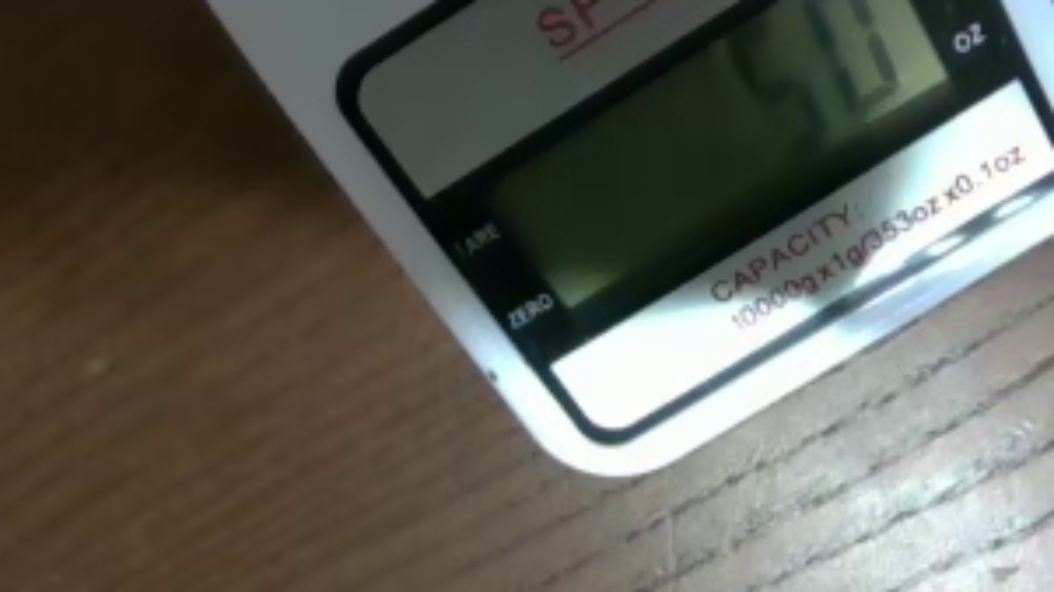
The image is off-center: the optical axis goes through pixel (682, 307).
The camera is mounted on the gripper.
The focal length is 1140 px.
<question>In centimeters, what is the displacement from the camera's optical center to the display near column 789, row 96? Use the axes x right, y down, z forward.</question>
<answer>[1.2, -2.4, 13.0]</answer>
